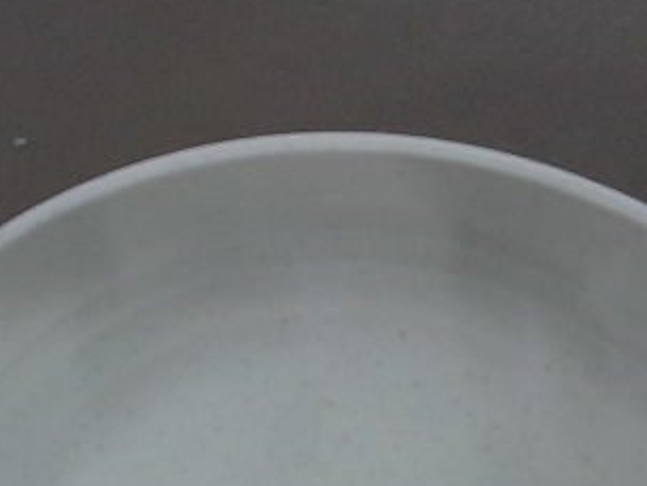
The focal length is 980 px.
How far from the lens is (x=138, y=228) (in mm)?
157

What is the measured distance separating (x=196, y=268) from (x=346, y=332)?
27 mm

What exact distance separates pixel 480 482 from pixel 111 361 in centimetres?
6.6

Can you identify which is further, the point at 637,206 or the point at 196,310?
the point at 196,310

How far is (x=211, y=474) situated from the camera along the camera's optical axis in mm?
167

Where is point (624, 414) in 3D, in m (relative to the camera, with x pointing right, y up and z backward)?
(0.049, -0.028, -0.160)

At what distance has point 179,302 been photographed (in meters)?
0.165

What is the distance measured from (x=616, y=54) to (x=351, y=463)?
8.2 centimetres

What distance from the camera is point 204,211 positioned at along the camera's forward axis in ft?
0.512

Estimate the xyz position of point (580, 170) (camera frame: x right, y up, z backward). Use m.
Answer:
(0.043, 0.012, -0.169)

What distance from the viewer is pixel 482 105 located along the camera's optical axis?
172mm

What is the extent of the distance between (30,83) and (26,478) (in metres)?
0.071

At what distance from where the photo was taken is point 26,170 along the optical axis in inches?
7.03

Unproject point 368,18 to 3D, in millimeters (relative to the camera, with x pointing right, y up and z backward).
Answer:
(8, 39, -174)

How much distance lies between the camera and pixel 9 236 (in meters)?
0.151

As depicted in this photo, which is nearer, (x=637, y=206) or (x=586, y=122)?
(x=637, y=206)

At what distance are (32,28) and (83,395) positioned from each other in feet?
0.222

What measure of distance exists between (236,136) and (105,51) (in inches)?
1.14

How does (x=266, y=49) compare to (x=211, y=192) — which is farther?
(x=266, y=49)

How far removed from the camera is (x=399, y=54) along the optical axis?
0.569ft

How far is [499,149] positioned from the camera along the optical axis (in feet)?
0.560
